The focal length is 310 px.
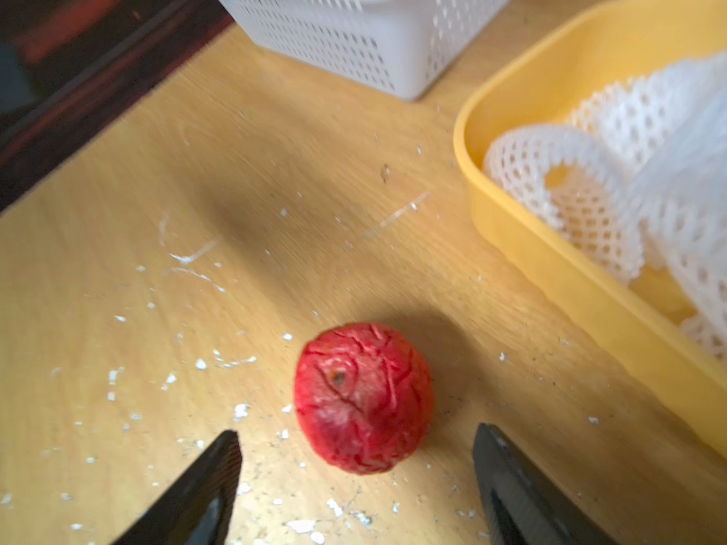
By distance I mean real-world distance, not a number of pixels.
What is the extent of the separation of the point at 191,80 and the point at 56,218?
24.5 centimetres

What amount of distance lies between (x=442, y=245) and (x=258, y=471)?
0.582ft

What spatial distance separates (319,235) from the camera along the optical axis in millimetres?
245

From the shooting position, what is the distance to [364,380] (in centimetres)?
12.7

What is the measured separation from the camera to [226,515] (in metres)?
0.085

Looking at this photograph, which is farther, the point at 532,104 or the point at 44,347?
the point at 44,347

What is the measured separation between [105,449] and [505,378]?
27.3cm

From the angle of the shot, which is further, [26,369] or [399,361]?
[26,369]

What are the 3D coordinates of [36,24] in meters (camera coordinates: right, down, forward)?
(-0.440, -0.309, 0.388)

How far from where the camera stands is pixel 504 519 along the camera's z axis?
8.1cm

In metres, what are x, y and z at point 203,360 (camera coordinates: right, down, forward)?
(-0.119, 0.061, 0.222)

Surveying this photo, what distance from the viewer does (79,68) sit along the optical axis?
17.17 inches

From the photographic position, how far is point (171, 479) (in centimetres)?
19.1

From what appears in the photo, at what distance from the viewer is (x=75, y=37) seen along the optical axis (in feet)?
1.366

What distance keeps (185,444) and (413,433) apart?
16.1cm

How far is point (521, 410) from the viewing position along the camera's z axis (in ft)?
0.533

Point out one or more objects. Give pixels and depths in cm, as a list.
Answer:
- apple (362, 403): 12.4 cm

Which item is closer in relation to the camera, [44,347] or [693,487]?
[693,487]
